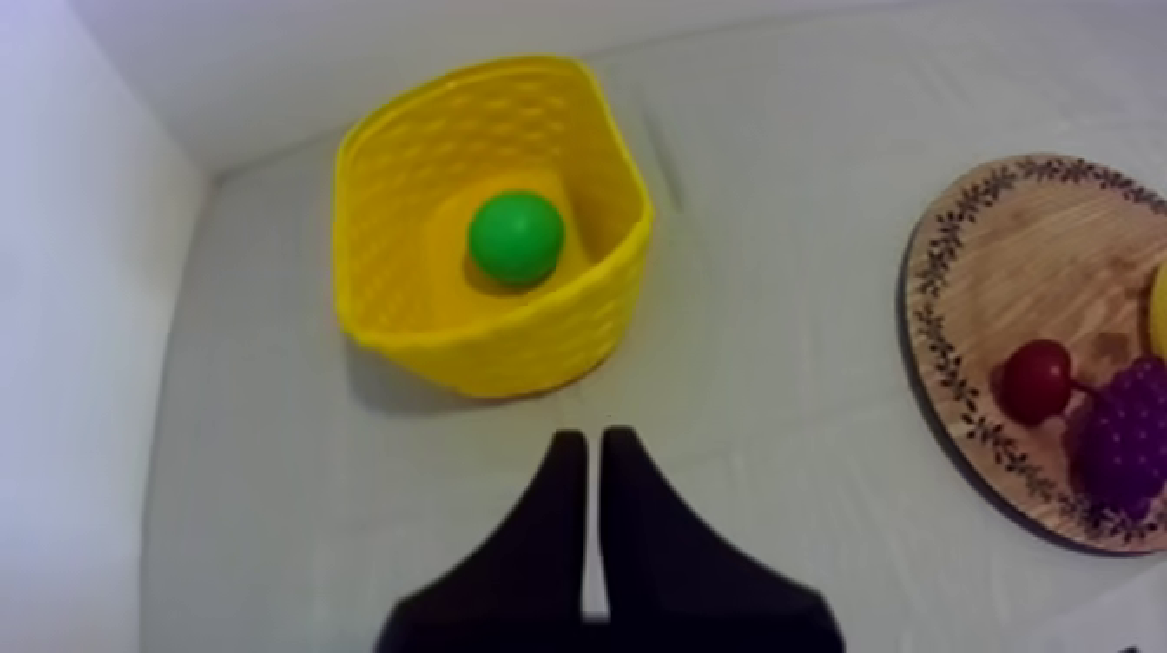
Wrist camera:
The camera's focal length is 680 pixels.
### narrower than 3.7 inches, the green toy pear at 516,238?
Yes

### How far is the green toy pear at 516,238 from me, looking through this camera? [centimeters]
44.9 centimeters

